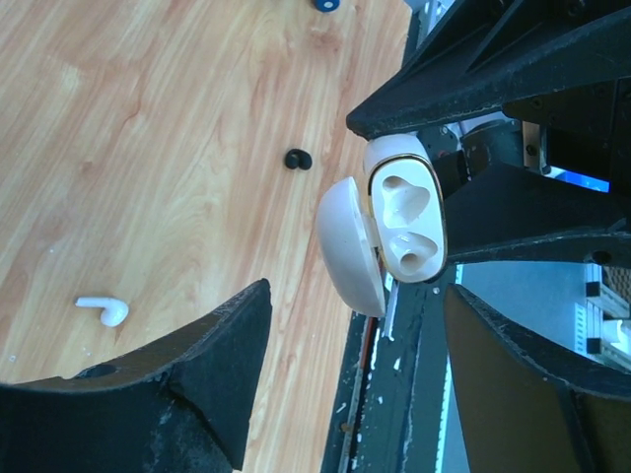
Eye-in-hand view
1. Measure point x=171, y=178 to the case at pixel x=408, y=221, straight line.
27.2 cm
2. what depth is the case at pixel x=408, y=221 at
12.6 cm
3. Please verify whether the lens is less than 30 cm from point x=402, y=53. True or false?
false
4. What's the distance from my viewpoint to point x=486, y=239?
16.0 cm
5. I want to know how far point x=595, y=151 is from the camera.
16.5 cm
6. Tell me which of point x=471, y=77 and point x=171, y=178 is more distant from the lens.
point x=171, y=178
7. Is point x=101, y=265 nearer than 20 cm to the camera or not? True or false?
false
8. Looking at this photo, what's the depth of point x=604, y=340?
72.8 cm
